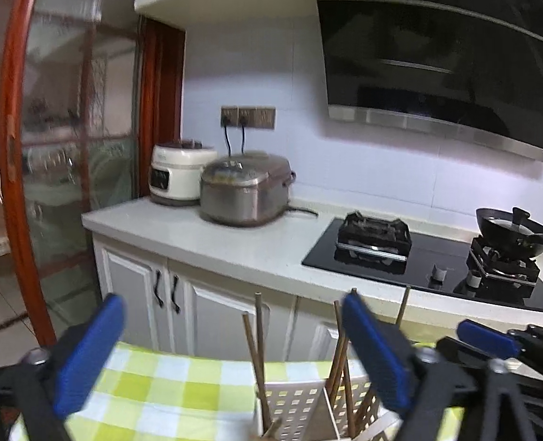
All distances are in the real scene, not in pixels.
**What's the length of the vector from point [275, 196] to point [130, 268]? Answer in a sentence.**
The distance from point [275, 196] to point [130, 268] is 21.0 inches.

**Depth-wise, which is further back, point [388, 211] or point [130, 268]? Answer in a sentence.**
Out of point [388, 211] and point [130, 268], the one further from the camera is point [388, 211].

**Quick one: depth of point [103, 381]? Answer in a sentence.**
In camera coordinates, point [103, 381] has a depth of 14.3 inches.

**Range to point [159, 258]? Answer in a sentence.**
From the viewpoint of this photo, point [159, 258] is 31.0 inches away.

